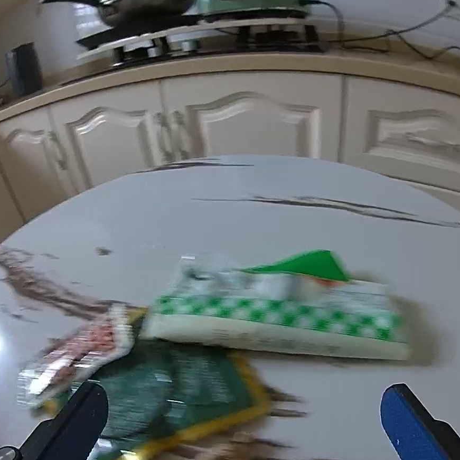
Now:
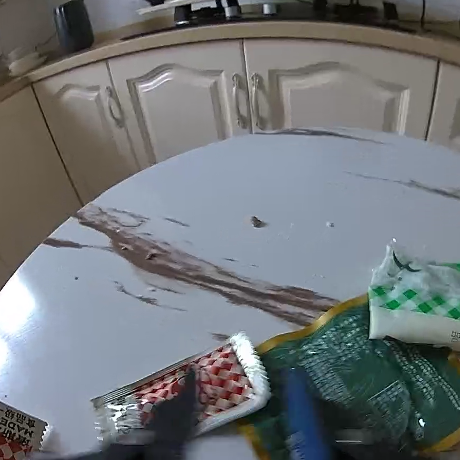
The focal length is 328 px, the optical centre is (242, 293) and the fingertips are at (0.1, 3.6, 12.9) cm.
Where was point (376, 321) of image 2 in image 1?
[149, 325]
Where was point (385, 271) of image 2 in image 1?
[175, 282]
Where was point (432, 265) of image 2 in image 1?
[225, 272]
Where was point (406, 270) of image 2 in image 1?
[194, 279]
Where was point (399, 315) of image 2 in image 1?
[171, 318]
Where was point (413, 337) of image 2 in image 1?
[181, 336]
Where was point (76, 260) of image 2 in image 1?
out of view
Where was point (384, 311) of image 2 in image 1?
[159, 316]
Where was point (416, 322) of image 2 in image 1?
[185, 323]
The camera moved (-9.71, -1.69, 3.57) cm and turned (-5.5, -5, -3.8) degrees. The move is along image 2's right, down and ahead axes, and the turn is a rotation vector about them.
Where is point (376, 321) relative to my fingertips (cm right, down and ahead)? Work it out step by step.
Same point in image 1: (149, 325)
Lens distortion: small
Corrected for the turn = (149, 325) rotated by (5.5, 5, 3.8) degrees = (179, 288)
Shift in x = 179 − 376 = -197 px
Pixels from centre = 179 − 242 = -63 px
Depth = (focal length × move right − pixels from centre × move ahead) ÷ shift = (328 × (-9.71) − (-63) × 3.57) ÷ (-197) = (-3184.88 − (-224.91)) ÷ (-197) = -2959.97 ÷ (-197) = 15.0 cm
Right of the camera ≈ 6.6 cm
Down from the camera ≈ 1.4 cm
Offset = (right, down, depth) − fingertips = (6.6, 1.4, 15.0) − (0.1, 3.6, 12.9) = (6.5, -2.2, 2.1) cm
Would the fingertips close on that exact spot? no
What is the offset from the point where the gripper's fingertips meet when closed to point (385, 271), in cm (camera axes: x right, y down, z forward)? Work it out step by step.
Same point in image 1: (175, 282)
Lens distortion: significant, but it mostly cancels in the depth
Corrected for the turn = (175, 282) rotated by (5.5, 5, 3.8) degrees = (206, 247)
Shift in x = 206 − 385 = -179 px
Pixels from centre = 206 − 242 = -36 px
Depth = (focal length × move right − pixels from centre × move ahead) ÷ shift = (328 × (-9.71) − (-36) × 3.57) ÷ (-179) = (-3184.88 − (-128.52)) ÷ (-179) = -3056.36 ÷ (-179) = 17.1 cm
Right of the camera ≈ 8.0 cm
Down from the camera ≈ -1.2 cm
Offset = (right, down, depth) − fingertips = (8.0, -1.2, 17.1) − (0.1, 3.6, 12.9) = (7.9, -4.8, 4.2) cm
Would the fingertips close on that exact spot? no
